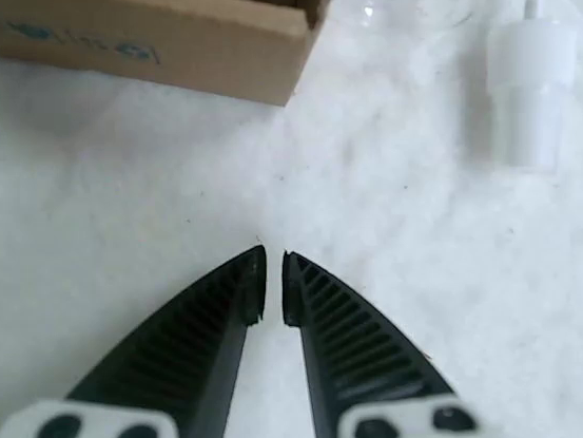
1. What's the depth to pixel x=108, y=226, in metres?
Around 0.141 metres.
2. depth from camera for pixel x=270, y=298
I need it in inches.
The depth is 5.6 inches.
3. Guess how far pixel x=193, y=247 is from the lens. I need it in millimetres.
Somewhere near 142 millimetres.
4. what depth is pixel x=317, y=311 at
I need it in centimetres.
About 11.0 centimetres from the camera.
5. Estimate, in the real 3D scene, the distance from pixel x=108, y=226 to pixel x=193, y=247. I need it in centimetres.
About 2.5 centimetres, straight-line.
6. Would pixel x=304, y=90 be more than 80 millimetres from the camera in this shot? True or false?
True.
